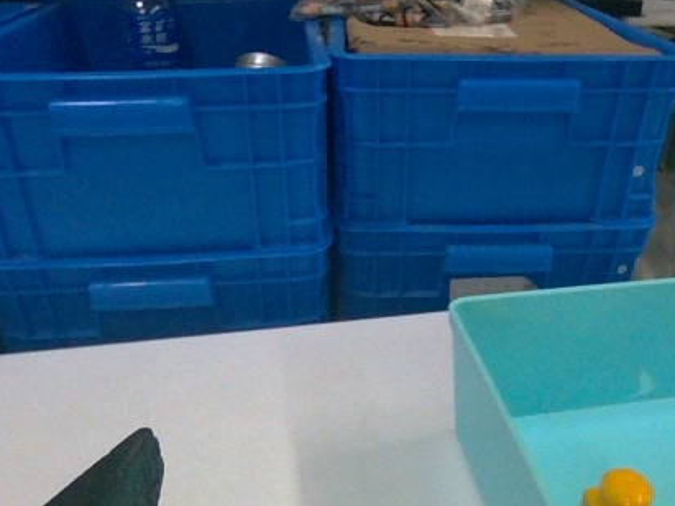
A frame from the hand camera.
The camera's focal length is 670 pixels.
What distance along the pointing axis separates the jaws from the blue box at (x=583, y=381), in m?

about 0.290 metres

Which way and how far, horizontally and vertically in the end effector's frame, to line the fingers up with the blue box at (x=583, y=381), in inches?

right: 5.2 inches / down: 8.8 inches

